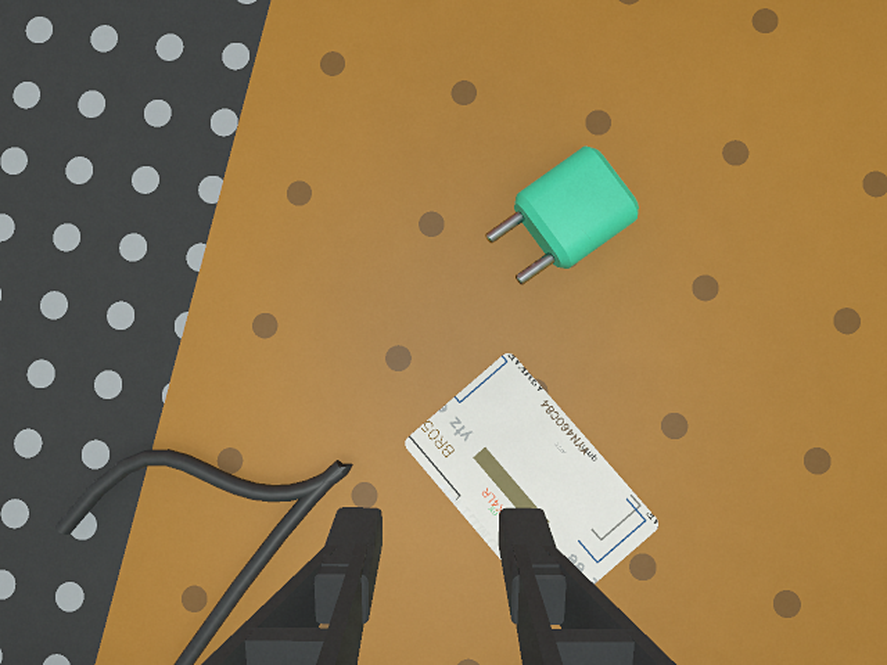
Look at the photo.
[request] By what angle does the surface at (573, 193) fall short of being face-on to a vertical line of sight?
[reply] approx. 0°
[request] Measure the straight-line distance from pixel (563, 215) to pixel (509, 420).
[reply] approx. 78 mm
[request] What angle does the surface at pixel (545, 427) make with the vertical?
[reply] approx. 90°
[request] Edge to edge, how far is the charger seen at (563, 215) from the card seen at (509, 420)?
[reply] approx. 27 mm
